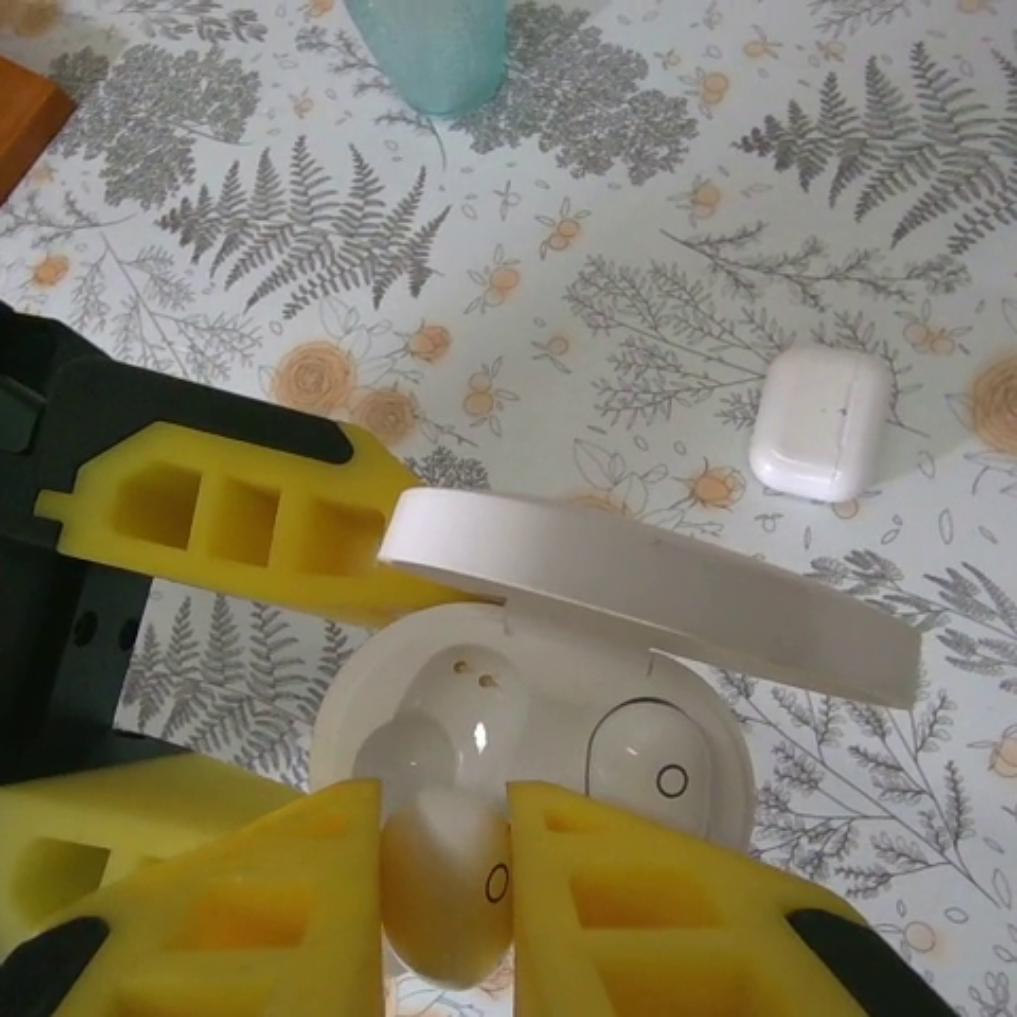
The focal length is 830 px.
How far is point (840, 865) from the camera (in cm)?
28.2
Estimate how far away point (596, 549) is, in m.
0.075
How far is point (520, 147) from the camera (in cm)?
39.4
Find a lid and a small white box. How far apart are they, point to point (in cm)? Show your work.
Lid: pixel (640, 600), depth ~ 7.5 cm
Small white box: pixel (827, 420), depth ~ 30.3 cm
Offset in the image plane ~ 13.3 cm
Depth offset = 30.3 - 7.5 = 22.8 cm
Distance = sqrt(offset in the image plane**2 + depth offset**2) = sqrt(13.3**2 + 22.8**2) = 26.4 cm
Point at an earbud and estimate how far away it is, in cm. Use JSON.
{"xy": [448, 873], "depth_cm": 9.0}
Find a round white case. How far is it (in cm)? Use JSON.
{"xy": [354, 710], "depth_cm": 10.1}
